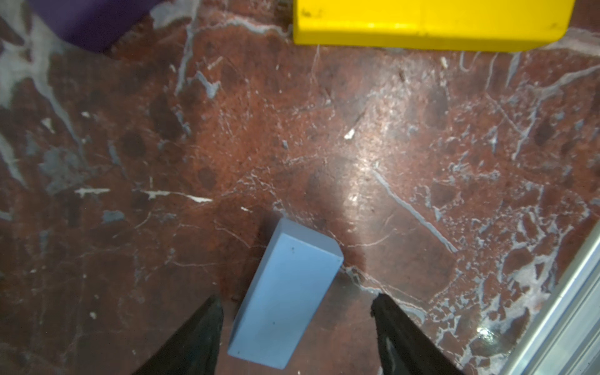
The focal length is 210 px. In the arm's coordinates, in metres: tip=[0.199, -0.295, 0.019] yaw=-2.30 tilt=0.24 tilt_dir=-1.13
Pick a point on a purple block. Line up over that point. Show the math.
Purple block: pixel (90, 24)
Spot straight below the gripper: (299, 305)
Error right in the image ≈ -0.060 m
Error up in the image ≈ 0.100 m
Image right, in the arm's axes = (cos(yaw), sin(yaw)) = (cos(-2.30), sin(-2.30)) = (-0.666, -0.746)
Image up, in the arm's axes = (-sin(yaw), cos(yaw)) = (0.746, -0.666)
Move = error right × image right + error up × image up = -0.060 × (-0.666, -0.746) + 0.100 × (0.746, -0.666) = (0.115, -0.022) m
Target = tip + move = (0.199, -0.295) + (0.115, -0.022) = (0.314, -0.317) m
Length of the move = √(0.115² + (-0.022)²) = 0.117 m
Lined up before moving (within 0.02 m)? 0.117 ≥ 0.02, so no
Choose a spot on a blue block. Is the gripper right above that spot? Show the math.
Blue block: pixel (303, 258)
Spot straight below the gripper: (299, 305)
Error right in the image ≈ 0.001 m
Error up in the image ≈ 0.025 m
Image right, in the arm's axes = (cos(yaw), sin(yaw)) = (cos(-2.30), sin(-2.30)) = (-0.666, -0.746)
Image up, in the arm's axes = (-sin(yaw), cos(yaw)) = (0.746, -0.666)
Move = error right × image right + error up × image up = 0.001 × (-0.666, -0.746) + 0.025 × (0.746, -0.666) = (0.018, -0.017) m
Target = tip + move = (0.199, -0.295) + (0.018, -0.017) = (0.217, -0.312) m
Length of the move = √(0.018² + (-0.017)²) = 0.025 m
Lined up (within 0.02 m)? 0.025 ≥ 0.02, so no
